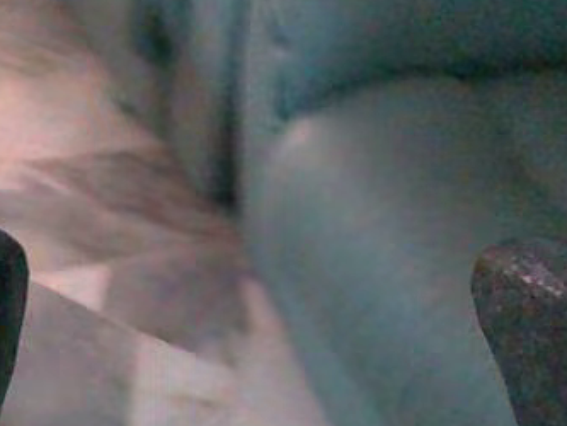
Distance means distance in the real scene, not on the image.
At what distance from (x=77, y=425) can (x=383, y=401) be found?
0.470m

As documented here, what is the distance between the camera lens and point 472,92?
0.828 meters

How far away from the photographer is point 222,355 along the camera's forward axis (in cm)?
104.3

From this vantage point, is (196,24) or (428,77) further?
(196,24)

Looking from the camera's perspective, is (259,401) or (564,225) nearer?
(564,225)

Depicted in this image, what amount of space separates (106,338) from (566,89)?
715mm

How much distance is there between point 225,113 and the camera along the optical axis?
1.049 metres

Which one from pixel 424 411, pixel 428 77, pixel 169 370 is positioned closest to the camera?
pixel 424 411

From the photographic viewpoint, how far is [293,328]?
0.938 m

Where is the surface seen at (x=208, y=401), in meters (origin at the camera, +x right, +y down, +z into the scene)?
(-0.106, 0.268, 0.982)

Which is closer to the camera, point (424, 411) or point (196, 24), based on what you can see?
point (424, 411)

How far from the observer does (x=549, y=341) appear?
0.087 meters

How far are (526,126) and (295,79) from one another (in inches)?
10.52

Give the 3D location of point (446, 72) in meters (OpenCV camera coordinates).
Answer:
(0.189, -0.163, 0.838)

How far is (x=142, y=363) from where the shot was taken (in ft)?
3.335

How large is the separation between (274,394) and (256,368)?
0.165 ft

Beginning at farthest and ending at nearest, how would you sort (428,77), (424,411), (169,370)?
(169,370)
(428,77)
(424,411)

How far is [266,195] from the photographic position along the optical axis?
0.801 metres

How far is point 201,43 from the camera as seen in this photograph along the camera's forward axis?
3.371 ft

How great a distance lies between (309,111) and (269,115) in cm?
6.7

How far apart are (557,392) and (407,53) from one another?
74.9cm

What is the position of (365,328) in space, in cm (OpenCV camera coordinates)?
(7.5, 10.7, 65.9)

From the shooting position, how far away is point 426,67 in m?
0.820
